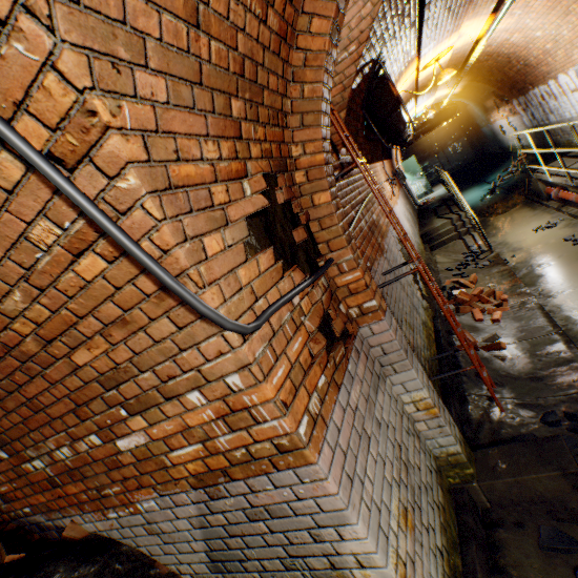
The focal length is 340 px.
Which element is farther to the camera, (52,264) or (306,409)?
(306,409)

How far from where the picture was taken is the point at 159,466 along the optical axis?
1.91 metres

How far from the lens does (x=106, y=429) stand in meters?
1.91

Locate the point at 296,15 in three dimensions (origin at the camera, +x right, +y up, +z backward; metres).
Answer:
(0.04, 1.67, -2.02)

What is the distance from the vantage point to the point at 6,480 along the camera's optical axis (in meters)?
2.67

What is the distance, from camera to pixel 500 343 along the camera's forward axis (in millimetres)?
4763

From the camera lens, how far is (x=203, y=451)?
1735 millimetres

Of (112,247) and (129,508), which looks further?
(129,508)

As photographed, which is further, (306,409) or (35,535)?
(35,535)

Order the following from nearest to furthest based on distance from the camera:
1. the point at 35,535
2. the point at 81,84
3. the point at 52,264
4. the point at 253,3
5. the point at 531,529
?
the point at 81,84 → the point at 52,264 → the point at 253,3 → the point at 531,529 → the point at 35,535

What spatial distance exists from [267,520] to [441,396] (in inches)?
111

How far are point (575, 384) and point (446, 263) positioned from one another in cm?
537

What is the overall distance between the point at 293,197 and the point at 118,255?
126 centimetres

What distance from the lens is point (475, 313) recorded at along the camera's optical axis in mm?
5838

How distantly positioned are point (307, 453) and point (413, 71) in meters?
9.29

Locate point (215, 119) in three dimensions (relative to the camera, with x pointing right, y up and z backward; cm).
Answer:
(-32, 73, -142)

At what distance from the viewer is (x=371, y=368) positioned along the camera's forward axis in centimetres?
255

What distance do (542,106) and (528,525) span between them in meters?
12.1

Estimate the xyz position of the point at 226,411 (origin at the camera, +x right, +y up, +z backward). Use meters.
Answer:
(-0.29, -0.57, -1.56)

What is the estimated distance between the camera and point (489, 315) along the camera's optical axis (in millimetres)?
5851

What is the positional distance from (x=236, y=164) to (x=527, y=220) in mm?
10422

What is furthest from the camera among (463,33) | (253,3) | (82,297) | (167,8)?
(463,33)

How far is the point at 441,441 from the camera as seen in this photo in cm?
280
